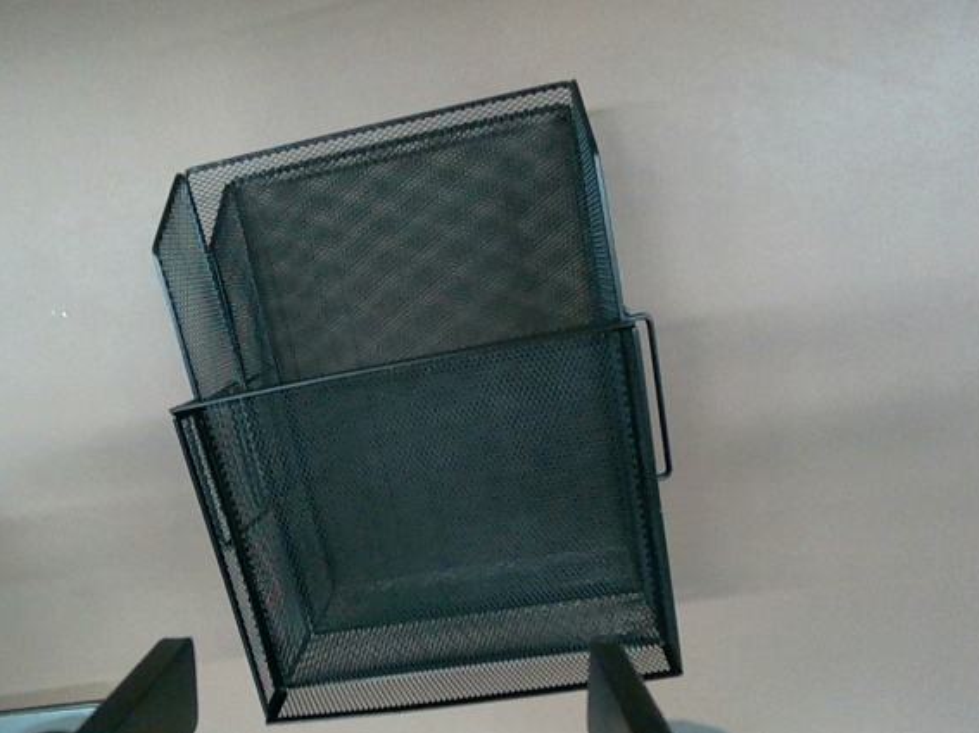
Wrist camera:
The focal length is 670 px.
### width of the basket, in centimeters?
25.3 cm

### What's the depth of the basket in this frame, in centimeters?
50.4 cm

